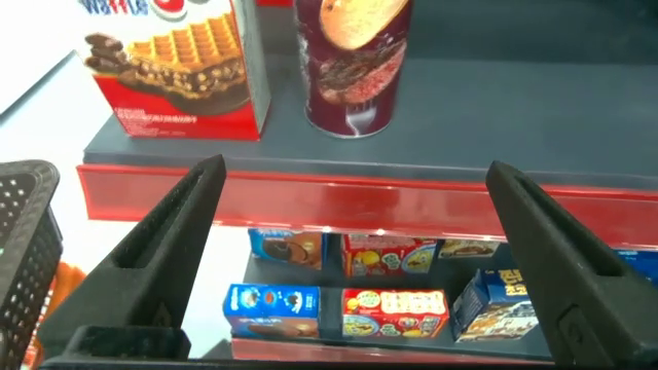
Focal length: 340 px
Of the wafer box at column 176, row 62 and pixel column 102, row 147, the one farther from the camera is pixel column 102, row 147.
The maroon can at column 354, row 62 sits 186 millimetres from the camera.
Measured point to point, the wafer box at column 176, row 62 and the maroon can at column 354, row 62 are 97 millimetres apart.
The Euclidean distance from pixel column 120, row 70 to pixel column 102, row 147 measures 59 millimetres.
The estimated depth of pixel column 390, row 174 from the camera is 208 millimetres.
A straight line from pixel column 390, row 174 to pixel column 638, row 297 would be 142 millimetres long.
